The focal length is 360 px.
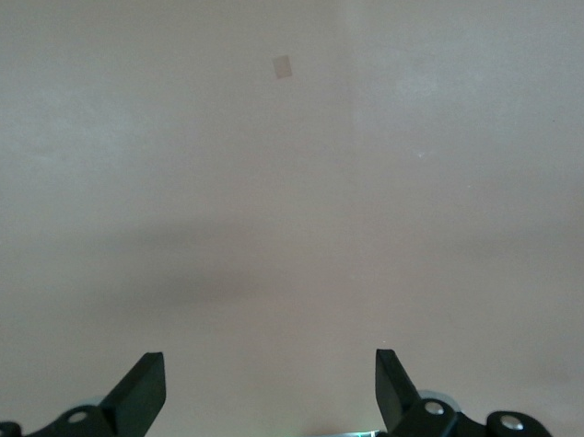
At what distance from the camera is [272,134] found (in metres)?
0.543

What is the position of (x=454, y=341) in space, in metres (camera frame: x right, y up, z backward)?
(0.280, -0.213, -0.606)

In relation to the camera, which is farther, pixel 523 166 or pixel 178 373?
pixel 178 373

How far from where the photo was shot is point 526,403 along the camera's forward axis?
24.74 inches

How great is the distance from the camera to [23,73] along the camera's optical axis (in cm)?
53.0

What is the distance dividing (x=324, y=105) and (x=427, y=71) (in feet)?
0.520

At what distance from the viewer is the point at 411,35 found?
513 millimetres

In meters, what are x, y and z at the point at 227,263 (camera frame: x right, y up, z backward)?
(-0.106, -0.074, -0.583)

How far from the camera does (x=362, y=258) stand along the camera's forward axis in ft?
1.900

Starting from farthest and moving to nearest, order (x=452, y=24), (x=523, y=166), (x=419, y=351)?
(x=419, y=351) > (x=523, y=166) > (x=452, y=24)

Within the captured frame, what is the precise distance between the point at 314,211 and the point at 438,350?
328mm

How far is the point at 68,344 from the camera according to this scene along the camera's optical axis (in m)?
0.615

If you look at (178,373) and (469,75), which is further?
(178,373)

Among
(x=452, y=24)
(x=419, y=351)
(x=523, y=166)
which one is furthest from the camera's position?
(x=419, y=351)

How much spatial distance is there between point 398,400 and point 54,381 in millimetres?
728

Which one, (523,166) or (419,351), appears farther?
(419,351)

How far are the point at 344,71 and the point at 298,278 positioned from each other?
327 mm

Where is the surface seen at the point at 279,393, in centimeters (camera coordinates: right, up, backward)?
(-2.2, -31.2, -63.0)

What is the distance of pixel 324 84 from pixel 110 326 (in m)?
0.531

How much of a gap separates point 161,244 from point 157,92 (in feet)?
0.770

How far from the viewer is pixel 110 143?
0.548 meters

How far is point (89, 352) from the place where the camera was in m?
0.618

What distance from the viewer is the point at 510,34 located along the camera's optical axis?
1.675 feet
